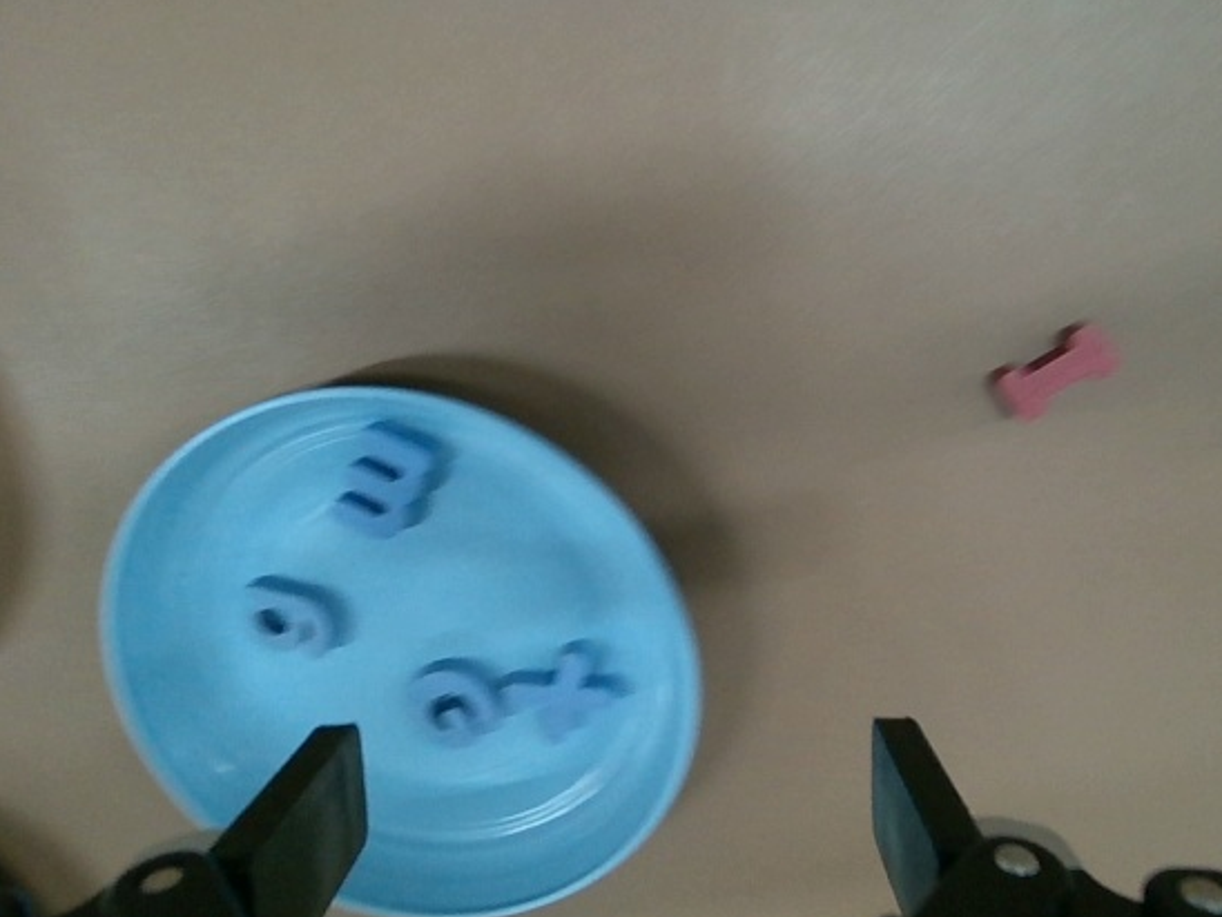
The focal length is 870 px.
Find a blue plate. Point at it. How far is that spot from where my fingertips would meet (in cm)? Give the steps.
Where the fingertips would meet: pixel (621, 732), depth ≈ 16.4 cm
Blue plate: pixel (389, 561), depth ≈ 29.3 cm
Forward = object depth − fingertip depth = 29.3 − 16.4 = 12.9 cm
Right of the fingertips ≈ -8.8 cm
Down from the fingertips ≈ -1.1 cm
Total distance = √(forward² + right² + down²) = √(12.9² + (-8.8)² + (-1.1)²) = 15.7 cm
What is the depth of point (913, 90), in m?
0.242
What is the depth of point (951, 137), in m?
0.244
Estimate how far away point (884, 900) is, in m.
0.320
